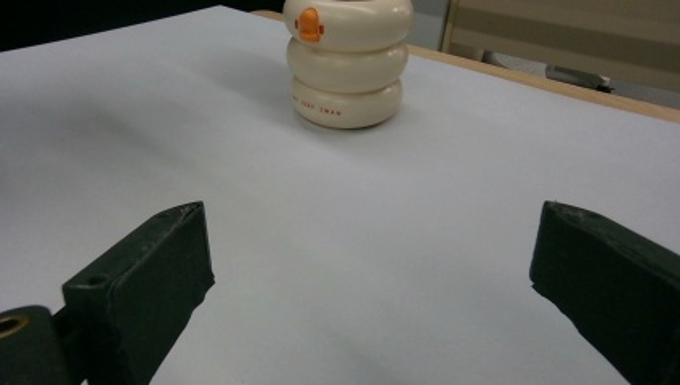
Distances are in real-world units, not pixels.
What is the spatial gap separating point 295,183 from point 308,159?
31mm

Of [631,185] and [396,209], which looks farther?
[631,185]

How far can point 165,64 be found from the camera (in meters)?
0.405

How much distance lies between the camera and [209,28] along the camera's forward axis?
516 millimetres

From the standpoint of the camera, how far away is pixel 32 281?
7.11 inches

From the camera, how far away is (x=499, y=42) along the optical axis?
1317 millimetres

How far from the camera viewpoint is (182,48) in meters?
0.446

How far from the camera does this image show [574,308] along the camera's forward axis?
0.081 m

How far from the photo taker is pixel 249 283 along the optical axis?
183 mm

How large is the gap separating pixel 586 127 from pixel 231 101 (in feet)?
1.094

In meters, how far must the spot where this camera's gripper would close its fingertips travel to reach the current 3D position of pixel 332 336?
0.078

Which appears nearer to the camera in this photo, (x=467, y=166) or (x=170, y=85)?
(x=467, y=166)

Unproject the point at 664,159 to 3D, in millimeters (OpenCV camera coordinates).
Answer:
(264, -27, 280)

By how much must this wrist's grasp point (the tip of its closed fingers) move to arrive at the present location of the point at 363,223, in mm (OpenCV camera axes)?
(6, 11, 106)

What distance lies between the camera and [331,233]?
0.695 feet

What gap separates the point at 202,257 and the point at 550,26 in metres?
1.465

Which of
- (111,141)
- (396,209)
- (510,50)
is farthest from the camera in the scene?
(510,50)

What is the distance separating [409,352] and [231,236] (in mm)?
118

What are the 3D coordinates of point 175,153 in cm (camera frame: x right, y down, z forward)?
(-12.7, -3.1, 27.1)

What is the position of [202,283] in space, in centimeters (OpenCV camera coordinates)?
(-3.3, 2.2, 8.6)

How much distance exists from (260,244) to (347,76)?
0.145 m

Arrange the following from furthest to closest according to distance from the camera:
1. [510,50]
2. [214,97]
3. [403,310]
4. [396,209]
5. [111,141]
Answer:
[510,50], [214,97], [111,141], [396,209], [403,310]

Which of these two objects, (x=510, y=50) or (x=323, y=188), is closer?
(x=323, y=188)

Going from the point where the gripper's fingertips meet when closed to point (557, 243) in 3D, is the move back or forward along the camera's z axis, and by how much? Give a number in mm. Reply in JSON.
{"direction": "back", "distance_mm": 29}

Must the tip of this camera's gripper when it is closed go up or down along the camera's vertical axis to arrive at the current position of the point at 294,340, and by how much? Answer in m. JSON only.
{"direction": "down", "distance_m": 0.060}

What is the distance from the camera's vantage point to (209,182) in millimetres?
246

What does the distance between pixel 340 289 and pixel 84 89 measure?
35.0cm
